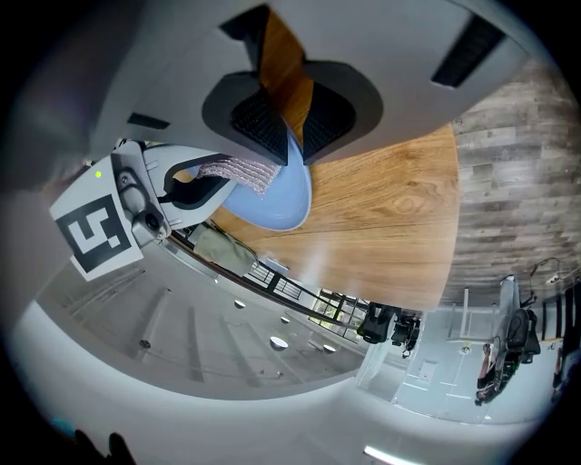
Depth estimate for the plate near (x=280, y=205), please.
About 0.21 m
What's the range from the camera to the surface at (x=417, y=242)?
About 0.15 m
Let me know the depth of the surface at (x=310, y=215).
About 0.23 m
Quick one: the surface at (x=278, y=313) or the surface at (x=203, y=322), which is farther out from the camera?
The surface at (x=278, y=313)
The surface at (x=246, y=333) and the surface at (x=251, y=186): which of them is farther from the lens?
The surface at (x=246, y=333)
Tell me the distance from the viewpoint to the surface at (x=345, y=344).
About 4.79 m
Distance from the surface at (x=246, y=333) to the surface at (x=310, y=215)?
About 6.56 m
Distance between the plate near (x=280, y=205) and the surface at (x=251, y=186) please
About 0.08 m
